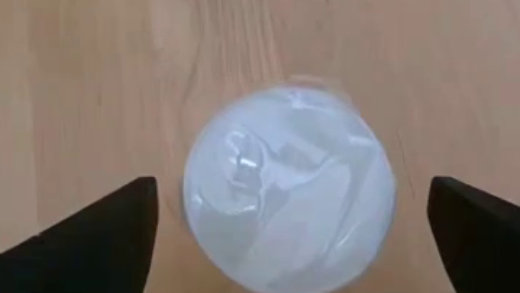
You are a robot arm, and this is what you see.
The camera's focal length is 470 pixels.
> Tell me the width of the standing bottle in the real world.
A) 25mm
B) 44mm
B) 44mm
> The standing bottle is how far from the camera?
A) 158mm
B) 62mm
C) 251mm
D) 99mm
D) 99mm
